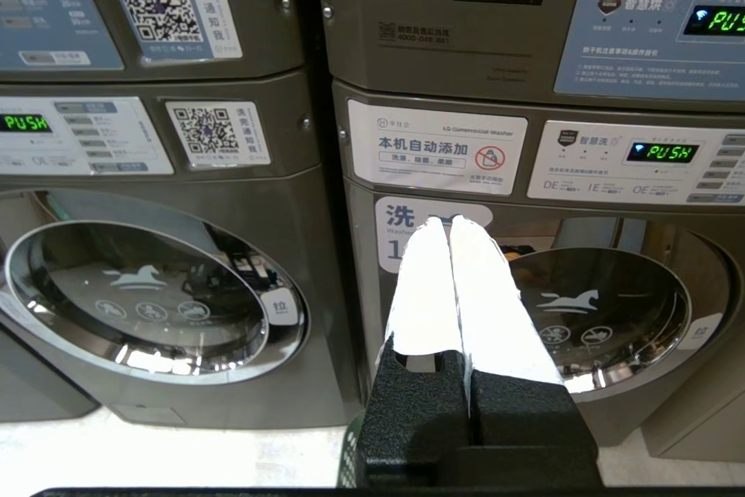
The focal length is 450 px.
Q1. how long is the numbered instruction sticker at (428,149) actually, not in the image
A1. 18.8 centimetres.

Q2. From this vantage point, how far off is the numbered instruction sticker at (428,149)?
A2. The camera is 50.4 centimetres from the numbered instruction sticker at (428,149).

